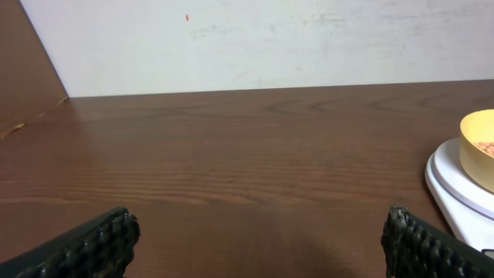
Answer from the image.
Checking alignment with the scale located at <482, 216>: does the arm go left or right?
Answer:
Right.
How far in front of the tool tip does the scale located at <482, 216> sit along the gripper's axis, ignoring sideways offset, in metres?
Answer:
About 0.120 m.
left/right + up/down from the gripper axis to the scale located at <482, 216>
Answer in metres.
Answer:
0.212 m right; 0.112 m down.
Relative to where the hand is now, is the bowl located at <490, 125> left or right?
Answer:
Right.
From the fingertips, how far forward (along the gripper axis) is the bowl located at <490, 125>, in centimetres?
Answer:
About 20.3 cm.
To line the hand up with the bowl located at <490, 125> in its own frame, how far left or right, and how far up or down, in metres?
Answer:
0.262 m right; 0.054 m down.
